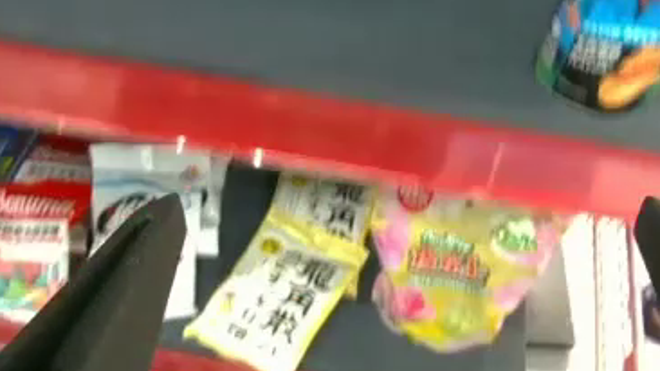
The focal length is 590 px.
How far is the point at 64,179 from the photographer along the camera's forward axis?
742 mm

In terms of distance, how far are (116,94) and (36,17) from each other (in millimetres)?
64

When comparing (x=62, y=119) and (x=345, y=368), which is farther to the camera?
(x=345, y=368)

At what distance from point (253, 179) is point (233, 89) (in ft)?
1.619

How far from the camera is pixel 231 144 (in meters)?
0.321

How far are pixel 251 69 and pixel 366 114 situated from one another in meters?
0.063

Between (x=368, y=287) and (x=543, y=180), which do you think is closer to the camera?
(x=543, y=180)

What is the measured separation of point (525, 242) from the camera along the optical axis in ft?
1.776

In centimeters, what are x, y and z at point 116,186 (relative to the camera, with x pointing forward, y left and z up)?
(72.3, 25.5, -0.3)

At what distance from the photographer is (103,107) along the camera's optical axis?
0.324 metres

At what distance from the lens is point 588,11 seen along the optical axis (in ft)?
0.877

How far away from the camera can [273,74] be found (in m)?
0.308

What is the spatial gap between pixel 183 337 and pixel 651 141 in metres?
0.530

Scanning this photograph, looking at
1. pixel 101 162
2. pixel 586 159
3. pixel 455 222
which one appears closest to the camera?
pixel 586 159

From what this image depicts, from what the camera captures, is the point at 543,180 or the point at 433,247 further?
the point at 433,247

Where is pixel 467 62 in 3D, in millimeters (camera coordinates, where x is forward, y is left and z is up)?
(320, -74, 65)

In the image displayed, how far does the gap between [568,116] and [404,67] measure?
0.088 m

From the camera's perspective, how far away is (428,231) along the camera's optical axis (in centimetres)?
57.2

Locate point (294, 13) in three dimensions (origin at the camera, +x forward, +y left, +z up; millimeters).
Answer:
(343, 19, 95)

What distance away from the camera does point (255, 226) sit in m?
0.749

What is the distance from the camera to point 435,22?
34.3 centimetres

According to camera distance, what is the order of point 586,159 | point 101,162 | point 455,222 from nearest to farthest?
point 586,159 → point 455,222 → point 101,162

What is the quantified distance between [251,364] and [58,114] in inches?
14.92
